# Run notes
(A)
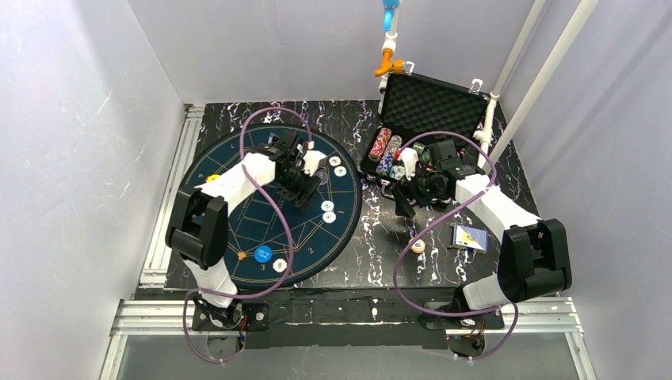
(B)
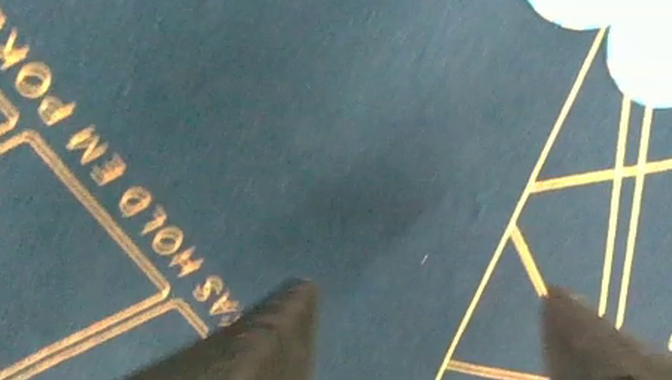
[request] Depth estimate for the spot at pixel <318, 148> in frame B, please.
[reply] approximately 7.2 inches
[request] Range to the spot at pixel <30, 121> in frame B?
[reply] approximately 7.0 inches
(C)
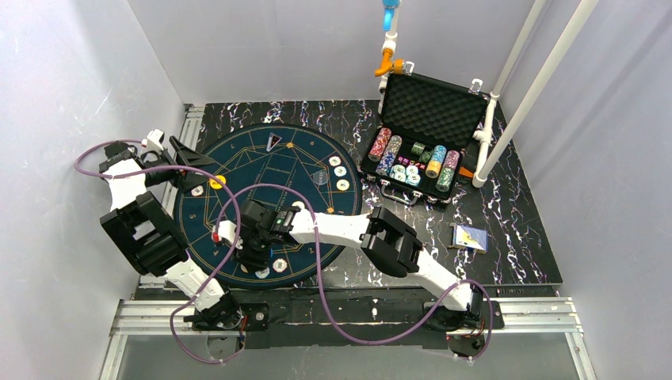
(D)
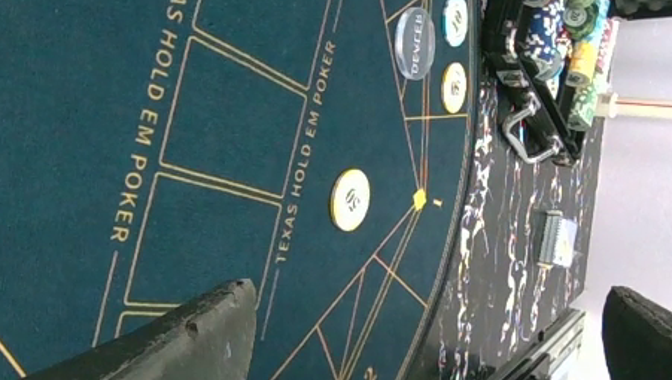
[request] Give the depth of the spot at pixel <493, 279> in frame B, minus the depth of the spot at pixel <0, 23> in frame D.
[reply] -1.3 inches
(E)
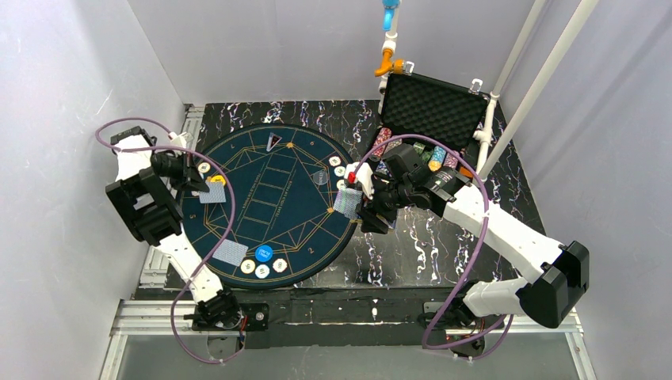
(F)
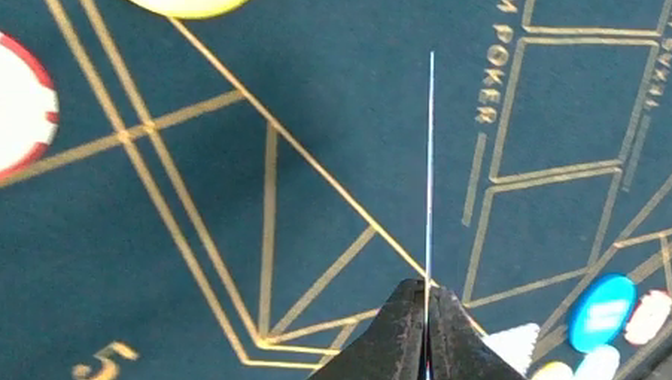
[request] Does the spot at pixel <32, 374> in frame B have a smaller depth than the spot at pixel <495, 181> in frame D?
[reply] yes
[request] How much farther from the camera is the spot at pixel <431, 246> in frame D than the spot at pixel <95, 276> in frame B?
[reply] 13.1 inches
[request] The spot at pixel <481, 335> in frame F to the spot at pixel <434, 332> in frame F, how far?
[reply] approximately 8.3 inches
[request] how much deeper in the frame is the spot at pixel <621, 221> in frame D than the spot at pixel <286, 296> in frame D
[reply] approximately 24.5 inches
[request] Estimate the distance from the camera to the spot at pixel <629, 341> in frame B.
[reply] approximately 4.0 inches
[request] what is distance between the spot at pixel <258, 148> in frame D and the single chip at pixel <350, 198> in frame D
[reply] approximately 3.6 inches
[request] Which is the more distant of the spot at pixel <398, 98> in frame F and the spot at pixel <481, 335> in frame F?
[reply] the spot at pixel <481, 335> in frame F
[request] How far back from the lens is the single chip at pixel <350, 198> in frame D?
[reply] approximately 16.6 inches
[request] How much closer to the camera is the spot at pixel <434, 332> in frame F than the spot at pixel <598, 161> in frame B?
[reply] 3.0 inches
